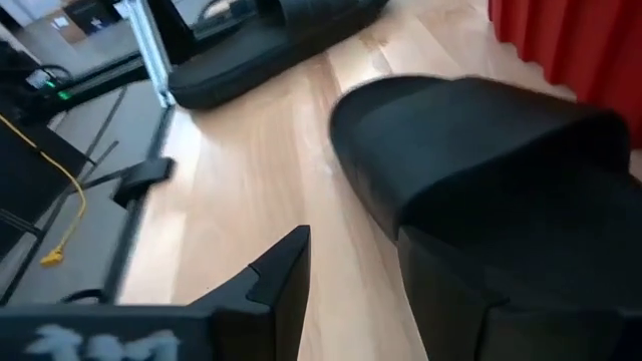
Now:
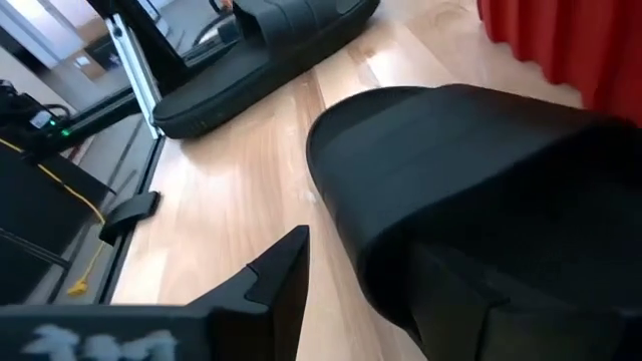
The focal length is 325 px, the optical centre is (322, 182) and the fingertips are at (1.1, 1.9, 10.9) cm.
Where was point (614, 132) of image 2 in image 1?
[607, 125]
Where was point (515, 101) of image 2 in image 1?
[523, 94]
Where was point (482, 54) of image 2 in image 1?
[489, 52]
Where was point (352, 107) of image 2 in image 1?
[372, 91]
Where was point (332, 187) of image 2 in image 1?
[366, 157]
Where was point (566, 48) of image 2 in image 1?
[567, 53]
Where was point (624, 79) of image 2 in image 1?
[615, 83]
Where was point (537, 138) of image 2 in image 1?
[540, 126]
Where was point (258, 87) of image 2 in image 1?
[272, 65]
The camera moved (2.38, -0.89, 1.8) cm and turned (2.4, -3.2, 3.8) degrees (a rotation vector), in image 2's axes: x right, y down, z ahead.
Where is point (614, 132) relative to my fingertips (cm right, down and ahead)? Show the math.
Same point in image 1: (607, 125)
Lens distortion: small
Corrected for the turn = (607, 125) rotated by (-2.4, 3.2, -3.8) degrees = (634, 116)
Parallax in x = 634 - 614 = 20 px
Pixels from centre = 634 - 322 = 312 px
Depth = (focal length * move right - pixels from centre * move ahead) / parallax = (325 * 2.38 - 312 * 1.8) / 20 = (773.5 - 561.6) / 20 = 211.9 / 20 = 10.6 cm
Right of the camera ~ 9.7 cm
Down from the camera ~ -1.7 cm
From the fingertips = (right, down, depth) - fingertips = (9.7, -1.7, 10.6) - (1.1, 1.9, 10.9) = (8.6, -3.6, -0.3) cm
Is that point where the fingertips would close? no
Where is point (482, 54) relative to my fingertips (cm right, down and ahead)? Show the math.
Same point in image 1: (489, 52)
Lens distortion: small
Corrected for the turn = (489, 52) rotated by (-2.4, 3.2, -3.8) degrees = (501, 52)
Parallax in x = 501 - 482 = 19 px
Pixels from centre = 501 - 322 = 179 px
Depth = (focal length * move right - pixels from centre * move ahead) / parallax = (325 * 2.38 - 179 * 1.8) / 19 = (773.5 - 322.2) / 19 = 451.3 / 19 = 23.8 cm
Right of the camera ~ 11.8 cm
Down from the camera ~ -9.5 cm
From the fingertips = (right, down, depth) - fingertips = (11.8, -9.5, 23.8) - (1.1, 1.9, 10.9) = (10.7, -11.4, 12.9) cm
Is that point where the fingertips would close? no
